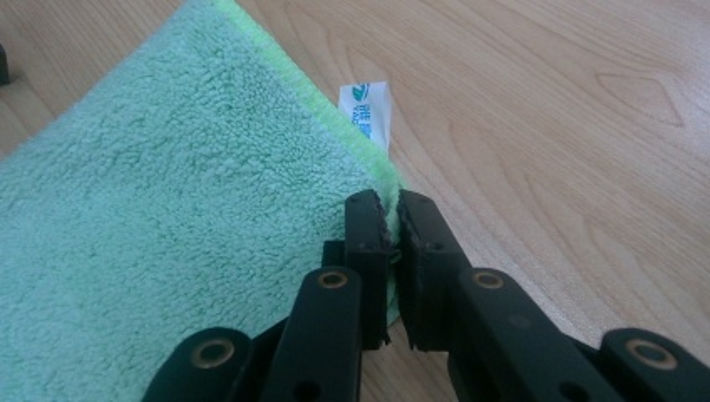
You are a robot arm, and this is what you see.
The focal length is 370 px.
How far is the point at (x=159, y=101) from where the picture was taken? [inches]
I'd estimate 4.5 inches.

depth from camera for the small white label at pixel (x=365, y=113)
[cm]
Depth: 12.1 centimeters.

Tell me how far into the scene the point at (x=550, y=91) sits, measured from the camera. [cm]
That's 12.9 centimeters.

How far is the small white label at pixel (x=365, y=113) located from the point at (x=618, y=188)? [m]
It comes to 0.083 meters.

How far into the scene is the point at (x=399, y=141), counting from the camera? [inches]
That's 5.0 inches.

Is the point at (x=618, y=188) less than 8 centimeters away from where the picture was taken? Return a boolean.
false

